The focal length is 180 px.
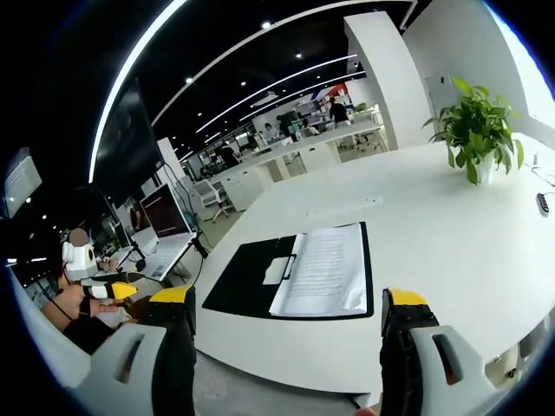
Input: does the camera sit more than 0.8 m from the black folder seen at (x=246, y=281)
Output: no
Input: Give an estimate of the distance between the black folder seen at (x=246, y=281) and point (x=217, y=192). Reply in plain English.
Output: As the crow flies, the black folder seen at (x=246, y=281) to point (x=217, y=192) is 3.0 m.
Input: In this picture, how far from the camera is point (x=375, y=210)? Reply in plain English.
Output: Looking through the camera, point (x=375, y=210) is about 0.6 m away.
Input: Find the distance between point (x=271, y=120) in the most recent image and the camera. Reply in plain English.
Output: Point (x=271, y=120) in the most recent image appears at a camera distance of 5.7 m.
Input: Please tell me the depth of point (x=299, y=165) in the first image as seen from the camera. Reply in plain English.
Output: Point (x=299, y=165) in the first image appears at a camera distance of 4.7 m.
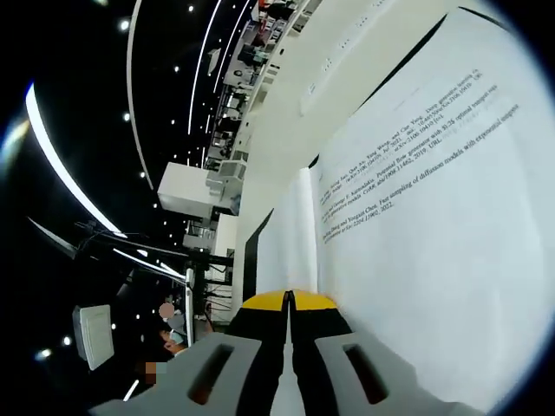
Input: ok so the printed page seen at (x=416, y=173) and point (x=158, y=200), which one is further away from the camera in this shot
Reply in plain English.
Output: Of the printed page seen at (x=416, y=173) and point (x=158, y=200), the camera is farther from point (x=158, y=200).
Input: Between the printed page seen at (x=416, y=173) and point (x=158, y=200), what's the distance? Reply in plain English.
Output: The distance separating the printed page seen at (x=416, y=173) and point (x=158, y=200) is roughly 5.2 m.
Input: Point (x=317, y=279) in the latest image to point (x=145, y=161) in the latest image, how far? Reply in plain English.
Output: The actual distance between point (x=317, y=279) in the latest image and point (x=145, y=161) in the latest image is close to 4.3 m.
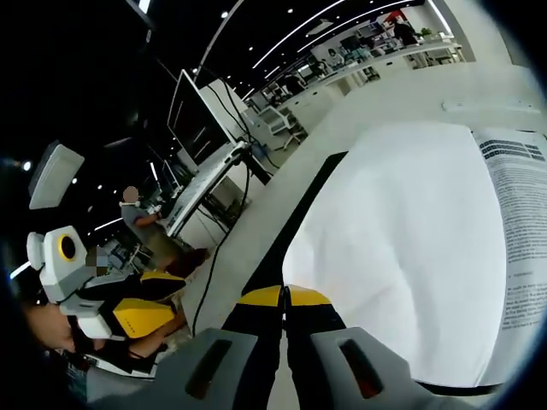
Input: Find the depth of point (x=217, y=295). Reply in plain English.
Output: Looking through the camera, point (x=217, y=295) is about 0.3 m away.
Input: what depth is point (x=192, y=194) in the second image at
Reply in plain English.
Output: The distance from the camera to point (x=192, y=194) in the second image is 3.9 m.
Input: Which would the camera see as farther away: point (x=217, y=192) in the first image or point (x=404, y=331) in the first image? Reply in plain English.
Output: Of point (x=217, y=192) in the first image and point (x=404, y=331) in the first image, the one sitting further away is point (x=217, y=192) in the first image.
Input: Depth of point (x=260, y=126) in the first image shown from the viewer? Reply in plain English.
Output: The camera depth at point (x=260, y=126) in the first image shown is 5.8 m.
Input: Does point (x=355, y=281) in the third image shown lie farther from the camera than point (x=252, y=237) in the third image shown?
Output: no
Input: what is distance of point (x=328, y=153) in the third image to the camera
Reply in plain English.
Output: In camera coordinates, point (x=328, y=153) in the third image has a depth of 0.4 m.
